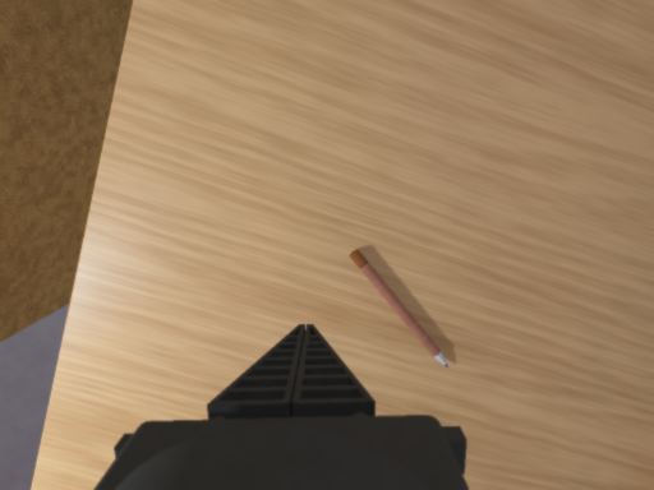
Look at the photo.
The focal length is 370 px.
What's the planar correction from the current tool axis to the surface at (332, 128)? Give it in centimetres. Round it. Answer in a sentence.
It needs 1 cm right and 10 cm up.

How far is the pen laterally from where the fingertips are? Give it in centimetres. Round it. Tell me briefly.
Something like 7 cm right.

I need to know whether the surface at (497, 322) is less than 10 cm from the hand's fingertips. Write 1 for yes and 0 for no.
0

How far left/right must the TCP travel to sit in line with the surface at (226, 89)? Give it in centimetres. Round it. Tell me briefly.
About 7 cm left, I think.

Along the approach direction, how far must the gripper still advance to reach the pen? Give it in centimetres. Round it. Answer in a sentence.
It's 15 cm.

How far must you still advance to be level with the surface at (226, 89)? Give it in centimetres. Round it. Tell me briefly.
16 cm.

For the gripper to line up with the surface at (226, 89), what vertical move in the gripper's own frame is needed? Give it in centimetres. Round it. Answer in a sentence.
I'd say 13 cm up.

